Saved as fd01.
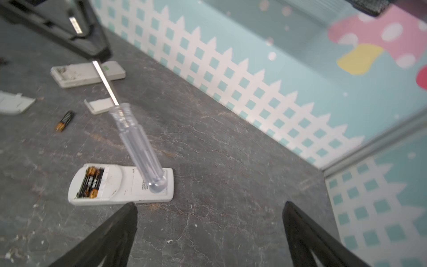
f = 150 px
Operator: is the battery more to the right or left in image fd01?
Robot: Left.
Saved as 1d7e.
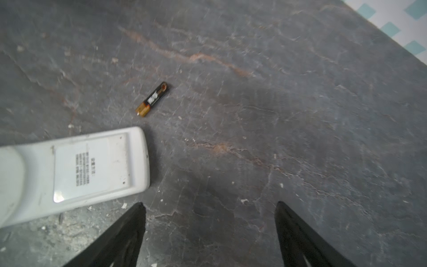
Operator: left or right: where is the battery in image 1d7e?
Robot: Left.
